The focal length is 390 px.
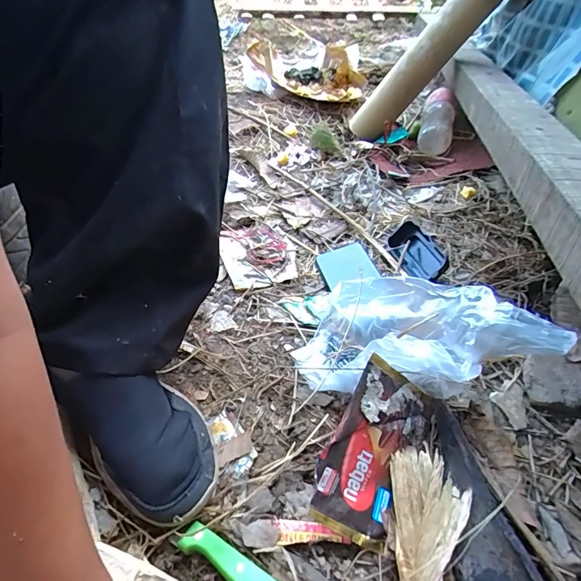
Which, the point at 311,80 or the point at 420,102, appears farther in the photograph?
the point at 311,80

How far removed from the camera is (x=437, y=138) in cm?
79.4

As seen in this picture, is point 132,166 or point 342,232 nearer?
point 132,166

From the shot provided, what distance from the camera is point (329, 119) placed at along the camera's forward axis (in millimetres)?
958

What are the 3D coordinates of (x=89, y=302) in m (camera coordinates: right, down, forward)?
(-0.178, 0.010, 0.347)

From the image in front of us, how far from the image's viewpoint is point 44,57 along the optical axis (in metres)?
0.33

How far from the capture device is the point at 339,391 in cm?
42.8

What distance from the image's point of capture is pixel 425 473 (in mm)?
342

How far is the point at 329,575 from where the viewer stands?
12.62 inches

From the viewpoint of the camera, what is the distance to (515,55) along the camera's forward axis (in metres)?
0.78

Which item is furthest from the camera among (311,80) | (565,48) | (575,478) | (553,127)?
(311,80)

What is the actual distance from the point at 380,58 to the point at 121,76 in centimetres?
109.7

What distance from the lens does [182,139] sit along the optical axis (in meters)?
0.34

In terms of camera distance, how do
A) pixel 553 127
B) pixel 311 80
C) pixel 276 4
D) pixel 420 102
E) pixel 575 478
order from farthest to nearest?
pixel 276 4
pixel 311 80
pixel 420 102
pixel 553 127
pixel 575 478

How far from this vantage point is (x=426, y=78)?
0.78m

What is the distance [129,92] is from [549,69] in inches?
28.96

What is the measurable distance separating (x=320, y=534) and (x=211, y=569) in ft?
0.31

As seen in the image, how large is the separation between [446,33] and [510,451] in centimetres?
72.1

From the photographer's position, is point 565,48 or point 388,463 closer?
point 388,463

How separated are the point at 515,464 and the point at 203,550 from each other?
295mm

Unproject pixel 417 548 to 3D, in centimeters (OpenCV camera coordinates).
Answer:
(9.9, 20.3, 30.7)

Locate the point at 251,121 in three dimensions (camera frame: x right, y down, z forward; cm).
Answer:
(-9.2, -39.4, 91.4)

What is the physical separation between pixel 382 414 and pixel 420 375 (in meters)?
0.06
